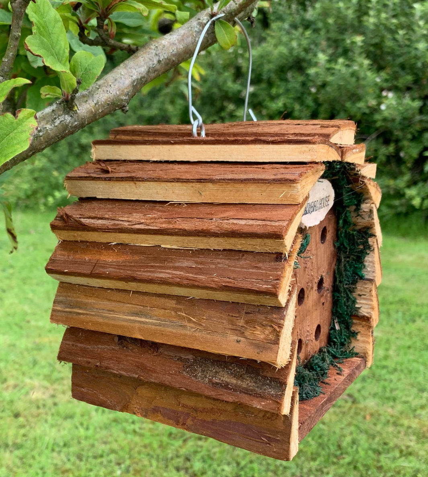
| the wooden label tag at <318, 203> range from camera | 43.4 centimeters |
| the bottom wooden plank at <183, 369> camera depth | 39.7 centimeters |
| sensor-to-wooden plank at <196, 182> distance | 39.2 centimeters |
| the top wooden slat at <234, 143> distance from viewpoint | 39.8 centimeters |
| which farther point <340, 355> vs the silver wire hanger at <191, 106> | Point <340, 355> |
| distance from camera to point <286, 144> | 38.7 centimeters |
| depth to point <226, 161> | 40.1 centimeters |
